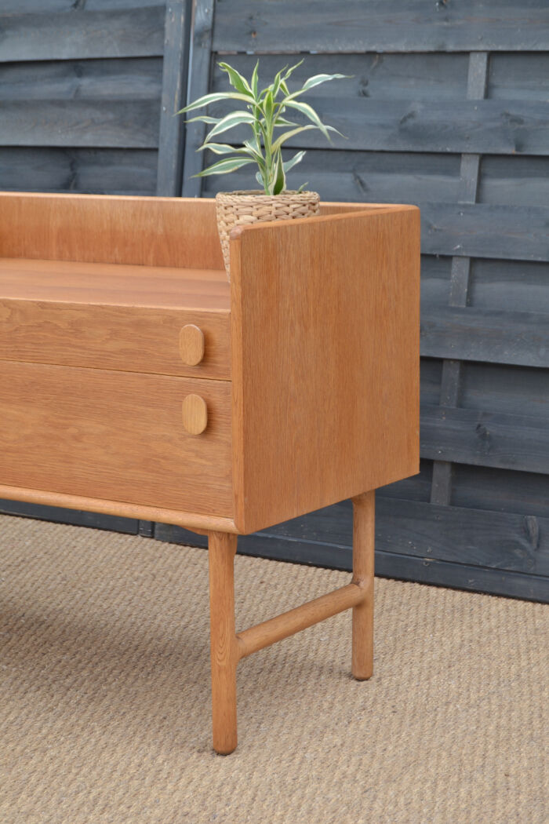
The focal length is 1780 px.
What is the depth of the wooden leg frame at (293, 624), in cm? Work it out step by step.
Endpoints: (224, 533), (229, 754)
True size ≈ 30.7 cm
Size in the image = sqrt((229 - 224)^2 + (754 - 533)^2) = 221 px
Distance = focal length * true size / size in the image = 1780 * 30.7 / 221 = 247.3 cm
